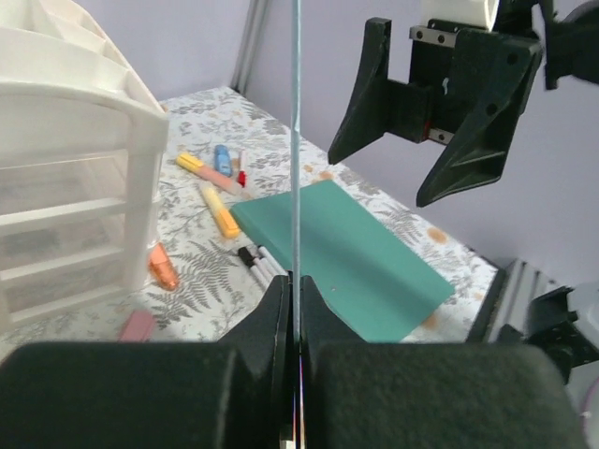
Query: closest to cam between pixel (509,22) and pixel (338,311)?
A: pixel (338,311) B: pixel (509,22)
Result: B
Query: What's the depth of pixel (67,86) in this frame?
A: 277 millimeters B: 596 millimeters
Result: A
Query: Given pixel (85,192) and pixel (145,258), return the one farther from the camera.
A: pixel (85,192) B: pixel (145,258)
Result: B
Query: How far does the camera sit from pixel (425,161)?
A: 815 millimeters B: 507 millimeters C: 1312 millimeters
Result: A
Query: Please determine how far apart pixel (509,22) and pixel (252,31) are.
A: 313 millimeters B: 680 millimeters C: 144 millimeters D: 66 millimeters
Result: B
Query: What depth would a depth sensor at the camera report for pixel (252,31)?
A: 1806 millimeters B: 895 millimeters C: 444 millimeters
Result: B
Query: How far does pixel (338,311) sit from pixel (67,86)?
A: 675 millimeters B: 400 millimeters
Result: B
